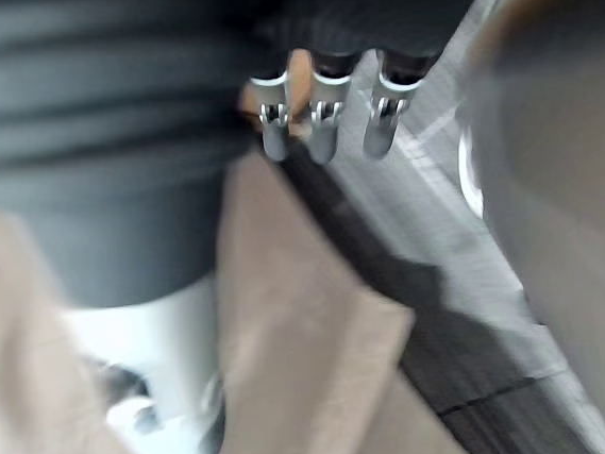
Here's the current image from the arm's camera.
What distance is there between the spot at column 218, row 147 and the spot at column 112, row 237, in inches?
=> About 1.2 inches
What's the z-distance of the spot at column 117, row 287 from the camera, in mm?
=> About 79 millimetres
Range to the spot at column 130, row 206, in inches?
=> About 2.7 inches
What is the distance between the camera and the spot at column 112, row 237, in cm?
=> About 7.1 centimetres
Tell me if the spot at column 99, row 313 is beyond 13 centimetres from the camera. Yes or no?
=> No
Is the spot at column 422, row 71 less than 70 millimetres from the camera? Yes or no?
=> No
